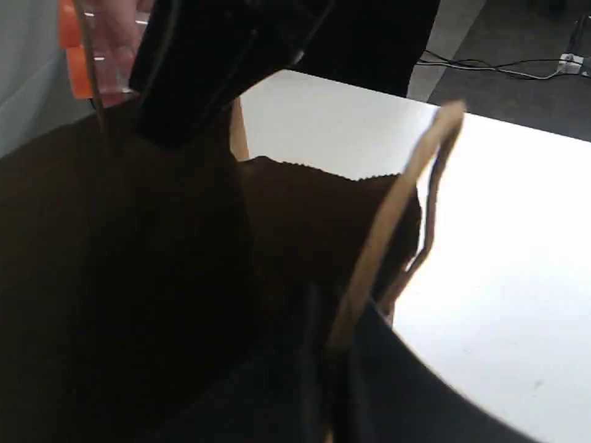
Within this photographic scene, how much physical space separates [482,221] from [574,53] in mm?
2289

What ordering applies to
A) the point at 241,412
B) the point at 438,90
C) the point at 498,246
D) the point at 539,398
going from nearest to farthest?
1. the point at 241,412
2. the point at 539,398
3. the point at 498,246
4. the point at 438,90

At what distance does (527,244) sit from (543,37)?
240.3 centimetres

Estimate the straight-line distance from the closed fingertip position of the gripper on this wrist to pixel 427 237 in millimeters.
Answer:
455

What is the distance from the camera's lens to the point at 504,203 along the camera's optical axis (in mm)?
594

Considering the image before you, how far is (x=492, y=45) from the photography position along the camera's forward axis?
2.52m

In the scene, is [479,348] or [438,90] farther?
[438,90]

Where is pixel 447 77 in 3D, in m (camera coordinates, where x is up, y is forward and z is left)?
(0.616, 2.319, -0.647)

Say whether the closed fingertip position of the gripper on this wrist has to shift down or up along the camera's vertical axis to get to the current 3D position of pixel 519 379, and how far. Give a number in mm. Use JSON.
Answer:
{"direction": "down", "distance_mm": 104}

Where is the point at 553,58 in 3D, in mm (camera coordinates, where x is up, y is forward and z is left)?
(733, 2427, -1156)

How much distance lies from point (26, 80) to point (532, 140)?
42.02 inches

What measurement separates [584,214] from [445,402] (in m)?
0.58

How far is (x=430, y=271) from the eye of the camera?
0.53 metres

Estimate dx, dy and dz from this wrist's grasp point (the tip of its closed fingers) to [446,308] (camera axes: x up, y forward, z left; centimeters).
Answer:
(-5.5, 37.4, -12.9)

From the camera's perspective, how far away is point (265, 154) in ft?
2.17

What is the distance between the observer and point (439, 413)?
6.9cm

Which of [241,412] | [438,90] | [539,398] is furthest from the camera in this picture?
[438,90]

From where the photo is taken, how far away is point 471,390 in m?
0.44

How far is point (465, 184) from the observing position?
616mm

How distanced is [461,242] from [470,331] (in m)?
0.10

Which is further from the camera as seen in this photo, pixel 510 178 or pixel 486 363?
pixel 510 178

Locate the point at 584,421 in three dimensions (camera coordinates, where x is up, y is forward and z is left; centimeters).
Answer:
(-15.0, 42.2, -21.8)

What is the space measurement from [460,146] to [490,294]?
0.23 metres

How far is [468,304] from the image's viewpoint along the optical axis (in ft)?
1.65

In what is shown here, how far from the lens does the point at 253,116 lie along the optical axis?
0.72 m

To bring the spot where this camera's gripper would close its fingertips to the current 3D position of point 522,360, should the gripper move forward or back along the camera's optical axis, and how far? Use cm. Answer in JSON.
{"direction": "forward", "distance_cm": 33.7}

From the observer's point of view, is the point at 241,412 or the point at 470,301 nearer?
the point at 241,412
